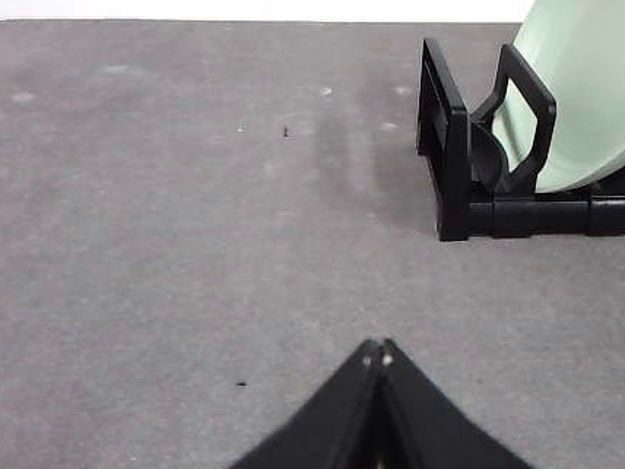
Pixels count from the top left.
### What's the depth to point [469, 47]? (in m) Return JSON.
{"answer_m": 0.633}

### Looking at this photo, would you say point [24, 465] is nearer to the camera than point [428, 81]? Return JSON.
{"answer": true}

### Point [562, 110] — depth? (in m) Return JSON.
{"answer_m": 0.396}

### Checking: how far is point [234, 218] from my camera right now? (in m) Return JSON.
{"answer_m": 0.387}

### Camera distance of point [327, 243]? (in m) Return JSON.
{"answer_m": 0.363}

